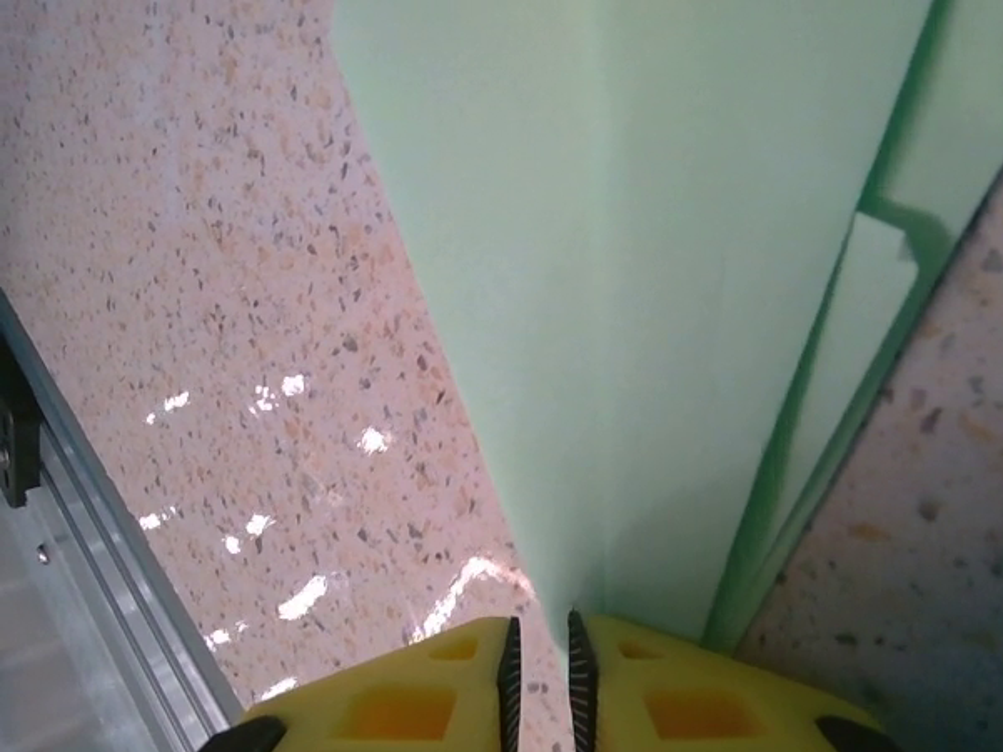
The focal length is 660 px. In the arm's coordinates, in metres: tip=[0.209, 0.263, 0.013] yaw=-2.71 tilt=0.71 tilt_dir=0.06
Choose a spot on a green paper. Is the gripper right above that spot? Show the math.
Green paper: pixel (624, 179)
Where the gripper would land: (579, 625)
Gap right in the image ≈ 0.008 m
Gap up in the image ≈ 0.065 m
Image right, in the arm's axes = (cos(yaw), sin(yaw)) = (cos(-2.71), sin(-2.71)) = (-0.908, -0.418)
Image up, in the arm's axes = (-sin(yaw), cos(yaw)) = (0.418, -0.908)
Move = gap right · image right + gap up · image up = 0.008 · (-0.908, -0.418) + 0.065 · (0.418, -0.908) = (0.020, -0.062) m
Target = tip + move = (0.209, 0.263) + (0.020, -0.062) = (0.229, 0.201) m
Distance to move = √(0.020² + (-0.062)²) = 0.065 m
Lined up (within 0.02 m)? 0.065 ≥ 0.02, so no
